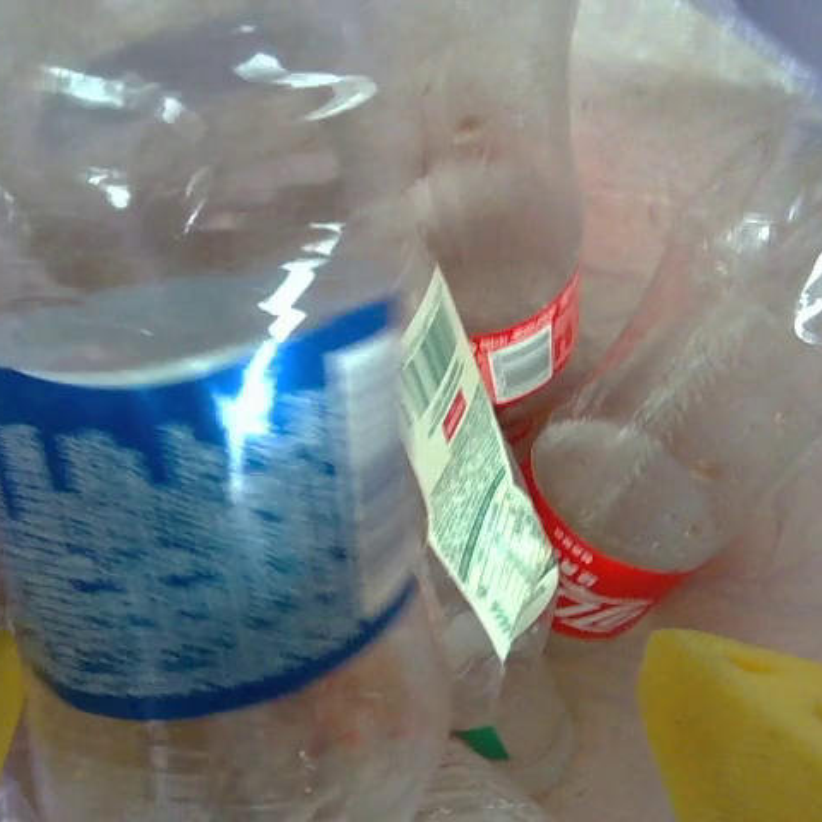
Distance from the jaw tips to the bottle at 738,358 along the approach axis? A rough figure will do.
Roughly 0.11 m
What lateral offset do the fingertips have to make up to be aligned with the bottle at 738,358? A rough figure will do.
Right: 0.12 m
